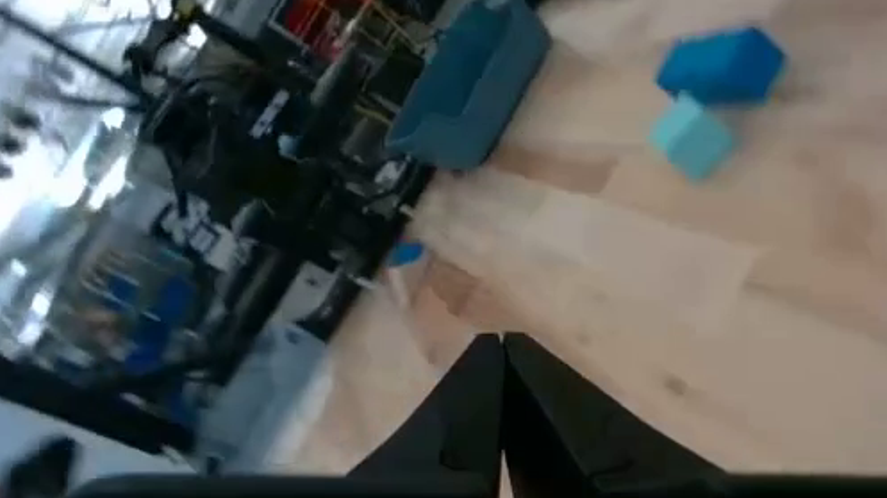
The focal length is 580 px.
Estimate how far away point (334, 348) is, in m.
0.714
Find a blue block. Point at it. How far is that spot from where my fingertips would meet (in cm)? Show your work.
Where the fingertips would meet: at (503, 356), depth ≈ 10.9 cm
Blue block: at (721, 66), depth ≈ 30.0 cm
Forward = object depth − fingertip depth = 30.0 − 10.9 = 19.1 cm
Right of the fingertips ≈ 13.3 cm
Down from the fingertips ≈ -11.8 cm
Distance = √(forward² + right² + down²) = √(19.1² + 13.3² + (-11.8)²) = 26.1 cm
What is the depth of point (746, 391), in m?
0.224
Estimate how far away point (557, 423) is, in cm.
7.0
